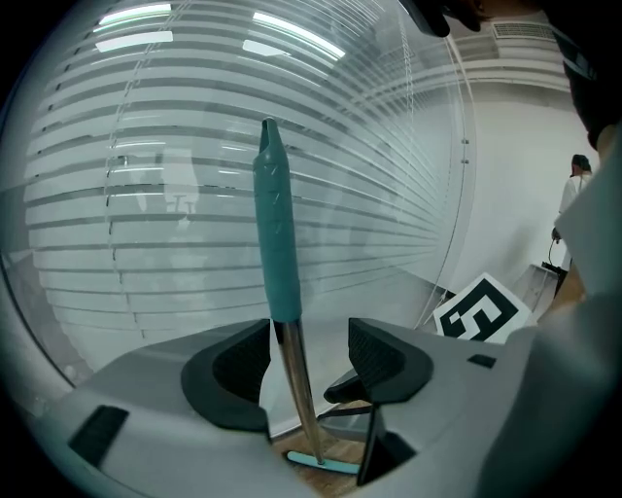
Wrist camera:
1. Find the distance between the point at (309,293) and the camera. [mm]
It's roughly 184 millimeters from the lens.
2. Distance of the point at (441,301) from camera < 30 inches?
no
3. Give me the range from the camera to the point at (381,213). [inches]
Its depth is about 8.4 inches.
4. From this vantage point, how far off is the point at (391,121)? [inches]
Around 6.7 inches.
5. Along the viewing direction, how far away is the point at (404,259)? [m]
Around 0.307 meters.
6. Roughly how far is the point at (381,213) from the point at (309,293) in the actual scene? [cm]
I get 16.1 centimeters.
